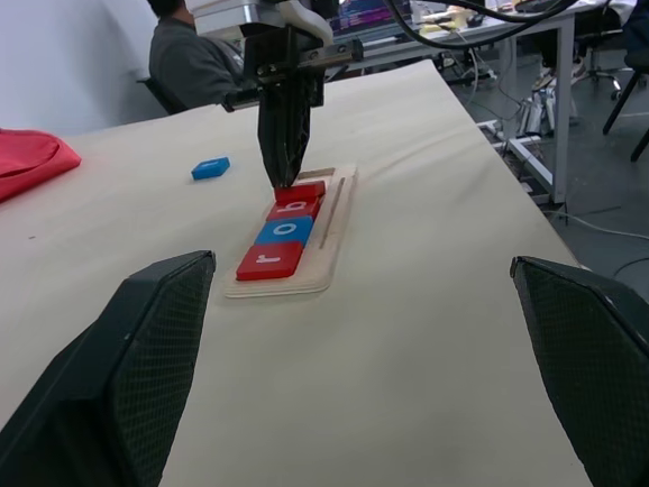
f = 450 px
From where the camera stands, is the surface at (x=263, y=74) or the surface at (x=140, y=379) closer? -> surface at (x=140, y=379)
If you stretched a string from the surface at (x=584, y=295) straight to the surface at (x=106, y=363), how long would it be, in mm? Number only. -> 75
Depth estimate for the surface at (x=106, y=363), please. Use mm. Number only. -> 59
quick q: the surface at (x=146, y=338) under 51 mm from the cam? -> no
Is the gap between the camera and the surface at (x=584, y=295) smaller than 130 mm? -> yes
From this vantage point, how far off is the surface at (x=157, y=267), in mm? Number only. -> 85
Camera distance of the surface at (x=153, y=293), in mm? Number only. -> 72
